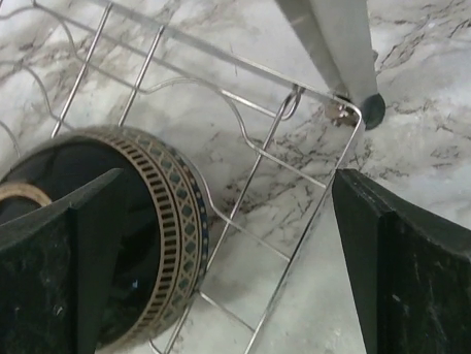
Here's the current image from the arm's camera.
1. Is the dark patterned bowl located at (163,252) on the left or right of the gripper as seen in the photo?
left
